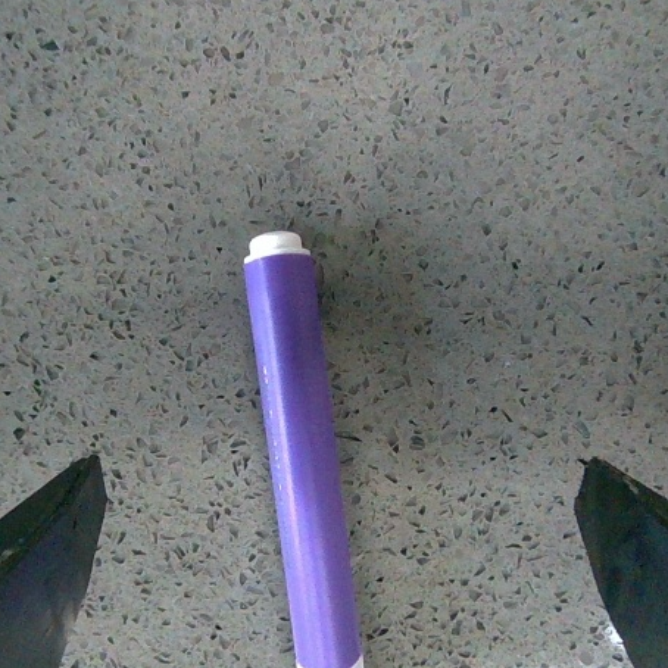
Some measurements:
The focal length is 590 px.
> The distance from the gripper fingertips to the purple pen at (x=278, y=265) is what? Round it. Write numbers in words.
Two inches.
